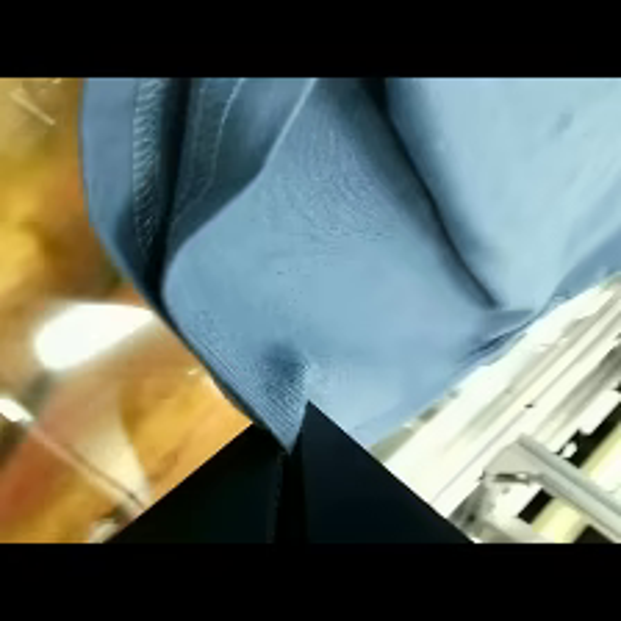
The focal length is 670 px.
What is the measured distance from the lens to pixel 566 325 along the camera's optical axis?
491 millimetres

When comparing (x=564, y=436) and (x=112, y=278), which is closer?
(x=112, y=278)

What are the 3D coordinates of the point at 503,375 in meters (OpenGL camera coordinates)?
(0.144, -0.037, -0.448)

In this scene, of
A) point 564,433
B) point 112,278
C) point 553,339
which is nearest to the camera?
point 112,278

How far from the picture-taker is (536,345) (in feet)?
1.523

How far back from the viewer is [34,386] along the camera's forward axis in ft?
0.572

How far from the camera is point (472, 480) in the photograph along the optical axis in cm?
53.2

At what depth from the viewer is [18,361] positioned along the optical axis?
16.7cm

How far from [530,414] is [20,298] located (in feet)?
1.552

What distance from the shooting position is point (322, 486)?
114 millimetres

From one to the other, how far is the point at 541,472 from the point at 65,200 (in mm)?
460

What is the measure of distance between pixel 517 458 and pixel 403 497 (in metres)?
0.457

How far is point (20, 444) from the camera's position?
0.181 meters

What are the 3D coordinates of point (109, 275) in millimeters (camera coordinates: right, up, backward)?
(-46, 12, -172)

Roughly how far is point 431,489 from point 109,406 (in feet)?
1.068

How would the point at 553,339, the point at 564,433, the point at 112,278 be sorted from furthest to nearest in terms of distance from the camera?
1. the point at 564,433
2. the point at 553,339
3. the point at 112,278

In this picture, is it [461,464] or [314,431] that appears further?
[461,464]

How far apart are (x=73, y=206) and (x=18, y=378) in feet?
0.158

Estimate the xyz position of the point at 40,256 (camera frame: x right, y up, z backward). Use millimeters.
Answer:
(-58, 15, -155)

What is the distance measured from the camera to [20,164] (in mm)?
141

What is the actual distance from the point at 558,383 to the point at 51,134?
506mm

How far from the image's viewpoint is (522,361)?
1.512 feet

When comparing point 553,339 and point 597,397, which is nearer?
point 553,339
